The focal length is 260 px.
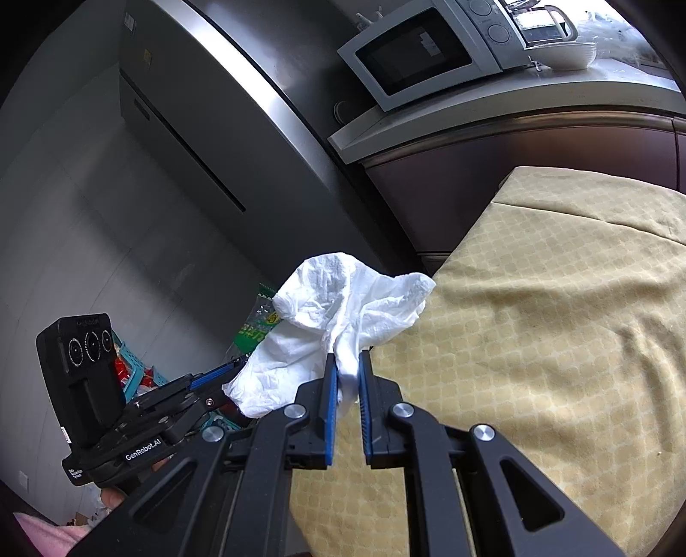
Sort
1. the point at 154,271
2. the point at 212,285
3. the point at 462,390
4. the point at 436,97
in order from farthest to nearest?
the point at 212,285 > the point at 154,271 > the point at 436,97 > the point at 462,390

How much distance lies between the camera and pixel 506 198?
234 millimetres

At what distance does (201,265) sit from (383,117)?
3.692ft

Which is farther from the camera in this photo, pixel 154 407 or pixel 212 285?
pixel 212 285

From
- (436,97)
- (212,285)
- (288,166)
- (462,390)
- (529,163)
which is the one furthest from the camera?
(212,285)

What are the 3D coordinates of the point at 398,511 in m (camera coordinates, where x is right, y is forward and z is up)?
(0.032, 0.119, -0.131)

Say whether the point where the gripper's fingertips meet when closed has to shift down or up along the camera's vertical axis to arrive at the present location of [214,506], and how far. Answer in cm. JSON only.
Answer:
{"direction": "down", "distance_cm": 1.7}

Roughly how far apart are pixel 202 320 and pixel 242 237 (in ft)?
1.670

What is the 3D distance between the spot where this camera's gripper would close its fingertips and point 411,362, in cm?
8.0

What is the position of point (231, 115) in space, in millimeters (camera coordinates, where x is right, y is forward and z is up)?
(-290, 508, 464)

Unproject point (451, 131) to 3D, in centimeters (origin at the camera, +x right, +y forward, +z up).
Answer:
(19.5, 38.4, 30.4)

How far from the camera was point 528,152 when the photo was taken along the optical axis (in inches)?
12.51

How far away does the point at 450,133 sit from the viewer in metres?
0.390

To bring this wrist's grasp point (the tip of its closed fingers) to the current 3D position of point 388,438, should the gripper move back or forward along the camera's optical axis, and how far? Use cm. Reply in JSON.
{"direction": "back", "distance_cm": 6.1}

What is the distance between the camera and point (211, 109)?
0.512 metres

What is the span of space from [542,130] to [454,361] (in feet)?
1.335

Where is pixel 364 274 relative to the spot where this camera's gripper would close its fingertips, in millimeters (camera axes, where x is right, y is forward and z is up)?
(9, 4, 48)

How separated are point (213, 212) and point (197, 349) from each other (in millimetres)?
732

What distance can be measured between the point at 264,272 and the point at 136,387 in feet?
3.011

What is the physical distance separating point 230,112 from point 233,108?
0.94 inches

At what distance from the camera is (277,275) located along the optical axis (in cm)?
133.8

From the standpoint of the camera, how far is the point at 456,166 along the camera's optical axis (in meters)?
0.441

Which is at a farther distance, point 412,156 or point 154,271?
point 154,271

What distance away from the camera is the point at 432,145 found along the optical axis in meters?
0.434

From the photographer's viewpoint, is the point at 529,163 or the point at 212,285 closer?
the point at 529,163

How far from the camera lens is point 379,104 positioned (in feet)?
2.059

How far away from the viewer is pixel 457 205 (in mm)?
523
